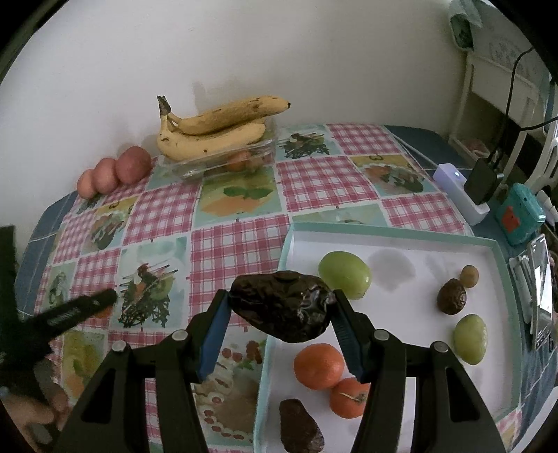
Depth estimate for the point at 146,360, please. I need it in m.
The camera is 0.063 m from the point at 146,360.
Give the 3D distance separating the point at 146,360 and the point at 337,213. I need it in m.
Straight line: 0.238 m.
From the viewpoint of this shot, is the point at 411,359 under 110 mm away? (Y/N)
Y
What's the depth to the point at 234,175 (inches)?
Roughly 12.5 in.
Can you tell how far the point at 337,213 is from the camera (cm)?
Approximately 25.0 cm.
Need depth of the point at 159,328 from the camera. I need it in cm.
That's 19.1 cm.
